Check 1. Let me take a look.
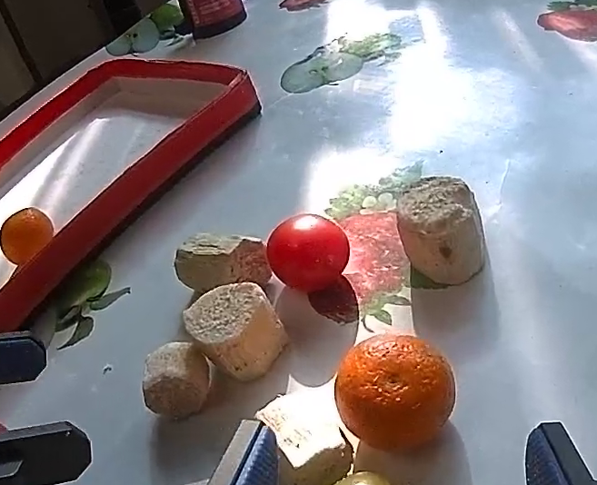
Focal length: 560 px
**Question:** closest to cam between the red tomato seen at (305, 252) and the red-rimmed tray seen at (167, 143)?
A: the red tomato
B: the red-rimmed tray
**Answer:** A

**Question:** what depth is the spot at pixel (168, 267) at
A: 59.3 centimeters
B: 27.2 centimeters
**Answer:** B

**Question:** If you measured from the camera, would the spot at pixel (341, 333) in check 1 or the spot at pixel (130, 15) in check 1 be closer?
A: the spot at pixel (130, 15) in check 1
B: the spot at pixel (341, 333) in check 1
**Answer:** B

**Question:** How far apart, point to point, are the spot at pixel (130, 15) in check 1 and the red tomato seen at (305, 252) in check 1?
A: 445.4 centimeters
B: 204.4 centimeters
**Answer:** B

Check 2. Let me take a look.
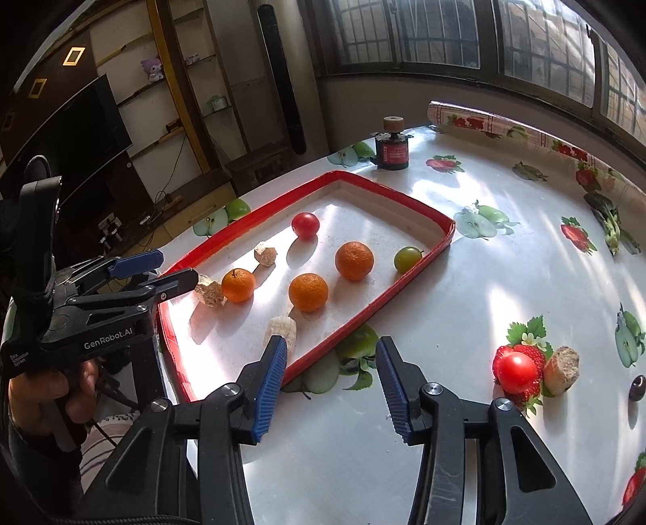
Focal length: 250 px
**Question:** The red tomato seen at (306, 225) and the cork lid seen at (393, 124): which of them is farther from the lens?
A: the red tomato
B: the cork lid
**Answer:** B

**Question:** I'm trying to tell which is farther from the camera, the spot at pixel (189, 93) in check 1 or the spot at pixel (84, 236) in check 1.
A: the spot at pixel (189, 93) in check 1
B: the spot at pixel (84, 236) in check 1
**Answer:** A

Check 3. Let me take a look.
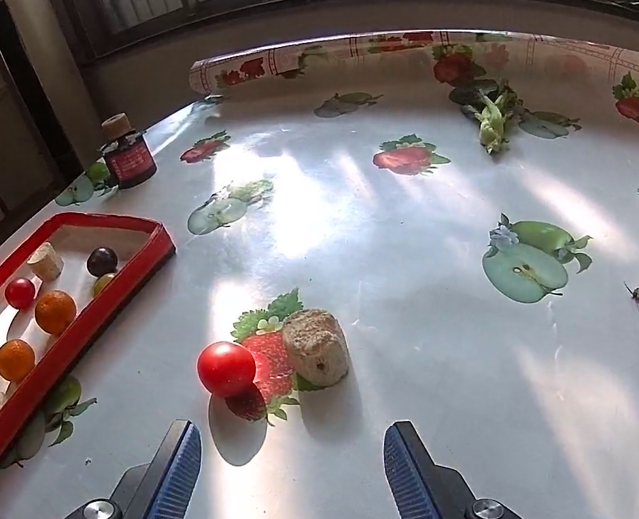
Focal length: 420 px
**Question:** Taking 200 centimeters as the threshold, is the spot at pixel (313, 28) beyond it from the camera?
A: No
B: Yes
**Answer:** A

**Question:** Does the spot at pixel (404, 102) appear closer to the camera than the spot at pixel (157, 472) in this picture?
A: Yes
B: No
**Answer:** B

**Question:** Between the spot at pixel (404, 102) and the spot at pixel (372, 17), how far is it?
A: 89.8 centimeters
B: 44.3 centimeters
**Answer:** A

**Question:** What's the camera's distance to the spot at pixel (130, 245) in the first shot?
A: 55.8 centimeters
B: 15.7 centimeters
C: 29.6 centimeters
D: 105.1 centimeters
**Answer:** C

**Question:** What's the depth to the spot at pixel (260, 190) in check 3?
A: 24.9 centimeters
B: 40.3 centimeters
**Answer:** B

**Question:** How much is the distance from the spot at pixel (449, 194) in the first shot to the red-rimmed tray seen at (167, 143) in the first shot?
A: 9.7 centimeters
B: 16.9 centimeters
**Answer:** B

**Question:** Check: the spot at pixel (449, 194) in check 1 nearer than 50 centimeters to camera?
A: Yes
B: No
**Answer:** A

